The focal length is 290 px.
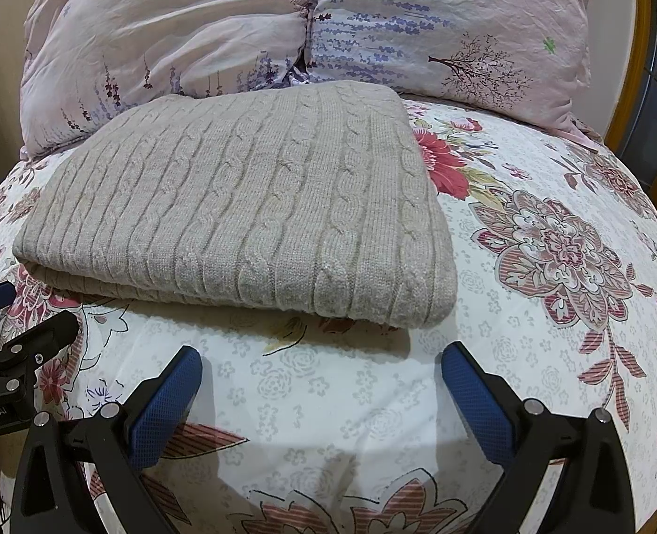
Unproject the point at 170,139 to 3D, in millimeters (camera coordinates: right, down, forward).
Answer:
(-83, -67, 124)

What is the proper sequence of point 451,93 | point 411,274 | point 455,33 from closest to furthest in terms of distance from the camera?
point 411,274
point 455,33
point 451,93

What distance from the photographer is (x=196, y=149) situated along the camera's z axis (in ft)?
0.402

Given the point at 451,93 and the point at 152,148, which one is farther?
the point at 451,93

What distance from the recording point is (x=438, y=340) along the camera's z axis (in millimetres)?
112

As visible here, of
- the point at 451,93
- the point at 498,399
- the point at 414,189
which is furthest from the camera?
the point at 451,93

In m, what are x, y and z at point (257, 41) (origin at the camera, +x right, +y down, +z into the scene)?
(-0.077, -0.247, 0.237)

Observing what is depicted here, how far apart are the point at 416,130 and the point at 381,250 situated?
202 mm

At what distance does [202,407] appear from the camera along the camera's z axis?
0.093m

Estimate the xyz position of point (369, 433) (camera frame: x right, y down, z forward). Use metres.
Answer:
(0.015, 0.058, 0.089)

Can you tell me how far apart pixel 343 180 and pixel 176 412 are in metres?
0.107

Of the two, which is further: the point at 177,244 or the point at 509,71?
the point at 509,71

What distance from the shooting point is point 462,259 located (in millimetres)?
140

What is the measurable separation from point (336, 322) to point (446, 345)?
0.155ft

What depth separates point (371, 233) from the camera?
97 mm

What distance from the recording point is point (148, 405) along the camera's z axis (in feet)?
0.213

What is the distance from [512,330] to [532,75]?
0.340m

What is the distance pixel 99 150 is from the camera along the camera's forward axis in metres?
0.121

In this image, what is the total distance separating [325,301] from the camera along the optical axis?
3.70 inches

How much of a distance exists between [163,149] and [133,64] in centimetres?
24.8

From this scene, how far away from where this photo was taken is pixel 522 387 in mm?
96

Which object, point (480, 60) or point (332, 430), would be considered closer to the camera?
point (332, 430)

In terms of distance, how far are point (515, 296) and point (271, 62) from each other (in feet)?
1.053
